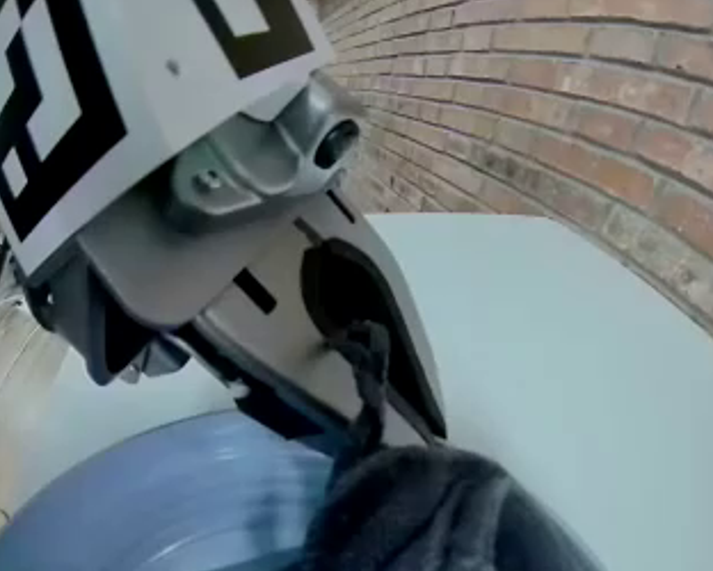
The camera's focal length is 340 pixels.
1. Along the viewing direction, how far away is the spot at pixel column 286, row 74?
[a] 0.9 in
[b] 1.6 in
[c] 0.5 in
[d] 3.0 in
[d]
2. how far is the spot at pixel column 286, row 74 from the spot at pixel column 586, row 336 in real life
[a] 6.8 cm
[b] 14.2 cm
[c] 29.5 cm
[c]
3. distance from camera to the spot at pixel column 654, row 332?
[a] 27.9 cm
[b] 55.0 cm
[a]
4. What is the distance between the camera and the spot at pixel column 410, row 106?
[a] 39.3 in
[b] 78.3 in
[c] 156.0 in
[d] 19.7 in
[a]
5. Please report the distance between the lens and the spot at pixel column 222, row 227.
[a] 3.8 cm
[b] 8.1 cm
[b]
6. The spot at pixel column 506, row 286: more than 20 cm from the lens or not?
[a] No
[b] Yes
[b]
